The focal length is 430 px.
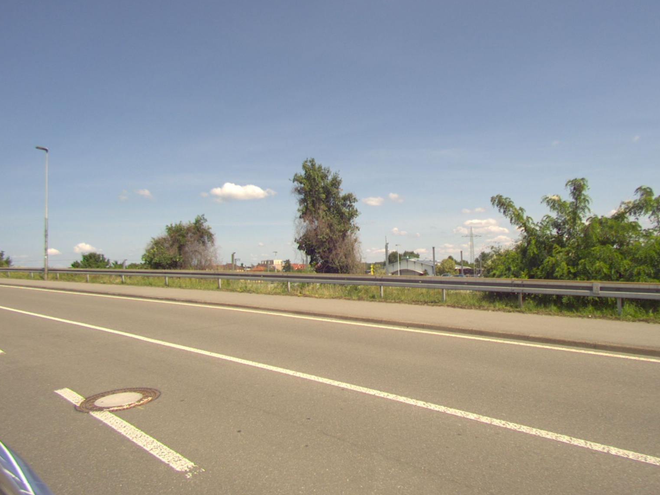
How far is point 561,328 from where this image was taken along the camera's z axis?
23.8ft

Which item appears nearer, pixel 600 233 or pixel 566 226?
pixel 600 233

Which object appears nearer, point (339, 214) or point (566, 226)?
point (566, 226)

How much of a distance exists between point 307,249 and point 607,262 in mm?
11065

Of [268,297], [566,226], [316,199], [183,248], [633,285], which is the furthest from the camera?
[183,248]

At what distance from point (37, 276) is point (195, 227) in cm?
1320

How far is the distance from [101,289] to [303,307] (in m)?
13.5

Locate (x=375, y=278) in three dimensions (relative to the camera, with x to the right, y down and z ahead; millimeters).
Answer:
(1336, 878, 12467)

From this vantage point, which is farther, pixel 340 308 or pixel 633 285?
pixel 340 308

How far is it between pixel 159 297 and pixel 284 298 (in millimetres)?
4909

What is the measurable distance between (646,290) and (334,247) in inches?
435

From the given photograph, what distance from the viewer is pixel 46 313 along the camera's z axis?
1252 cm

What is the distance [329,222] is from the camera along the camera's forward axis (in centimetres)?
1746

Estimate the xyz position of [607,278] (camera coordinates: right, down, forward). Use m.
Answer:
(6.01, 0.66, 8.99)

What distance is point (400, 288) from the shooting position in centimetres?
1283

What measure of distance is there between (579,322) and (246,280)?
11.6 m

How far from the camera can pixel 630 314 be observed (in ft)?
27.0

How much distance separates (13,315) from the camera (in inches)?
477

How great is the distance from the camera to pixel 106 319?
10.7 m

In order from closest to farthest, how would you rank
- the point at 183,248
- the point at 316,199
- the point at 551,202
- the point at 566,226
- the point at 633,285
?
the point at 633,285, the point at 566,226, the point at 551,202, the point at 316,199, the point at 183,248

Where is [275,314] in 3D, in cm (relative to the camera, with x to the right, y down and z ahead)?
(-134, 162, 1081)

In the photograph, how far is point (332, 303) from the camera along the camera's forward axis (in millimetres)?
12265

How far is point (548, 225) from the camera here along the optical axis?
10293mm
